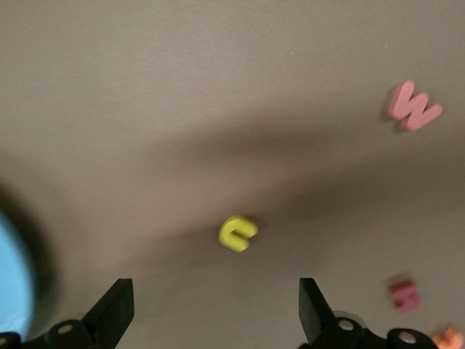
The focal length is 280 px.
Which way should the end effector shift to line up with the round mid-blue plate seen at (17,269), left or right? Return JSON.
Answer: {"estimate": "left"}
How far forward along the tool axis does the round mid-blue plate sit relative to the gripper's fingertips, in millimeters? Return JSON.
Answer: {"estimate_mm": 34}
